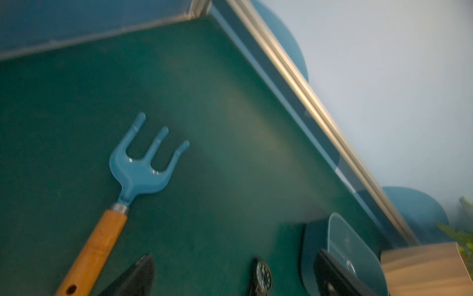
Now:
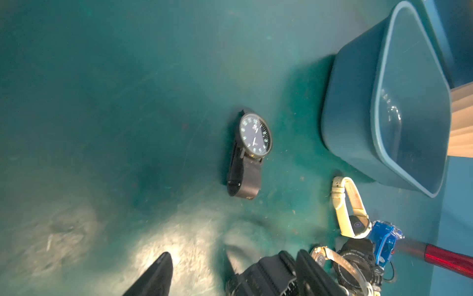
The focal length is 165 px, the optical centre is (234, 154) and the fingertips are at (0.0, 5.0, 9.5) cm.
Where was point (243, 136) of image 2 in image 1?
[257, 276]
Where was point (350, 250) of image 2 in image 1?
out of view
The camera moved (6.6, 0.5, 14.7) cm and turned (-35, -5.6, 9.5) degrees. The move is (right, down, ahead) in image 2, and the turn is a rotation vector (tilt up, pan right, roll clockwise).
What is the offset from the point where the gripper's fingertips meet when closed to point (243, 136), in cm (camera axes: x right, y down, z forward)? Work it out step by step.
In image 1: (257, 276)
Lens distortion: small
Corrected for the turn = (257, 276) rotated by (35, 5.6, -9.5) degrees = (277, 154)
Disparity in x = 277 − 243 = 34 px
Pixels from centre = 277 − 234 = 43 px
Depth = (focal length × move right − pixels from centre × move ahead) ÷ disparity = (165 × 6.6 − 43 × 14.7) ÷ 34 = (1089 − 632.1) ÷ 34 = 456.9 ÷ 34 = 13.4 cm
Right of the camera = (x − centre x) × depth ÷ focal length = (243 − 234) × 13.4 ÷ 165 = 0.7 cm
Down from the camera = (y − centre y) × depth ÷ focal length = (136 − 154) × 13.4 ÷ 165 = -1.5 cm
Offset = (right, down, depth) − fingertips = (0.7, -1.5, 13.4) − (0.0, 5.0, 9.5) = (0.7, -6.5, 3.9) cm
Is that point where the fingertips would close? no
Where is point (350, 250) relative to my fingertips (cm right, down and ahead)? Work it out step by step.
In image 1: out of view, so can't triangulate
Depth by eye ≈ 22.2 cm
Right of the camera ≈ 15.8 cm
Down from the camera ≈ 12.1 cm
Offset = (right, down, depth) − fingertips = (15.8, 12.1, 22.2) − (0.0, 5.0, 9.5) = (15.8, 7.1, 12.7) cm
Is that point where the fingertips would close? no
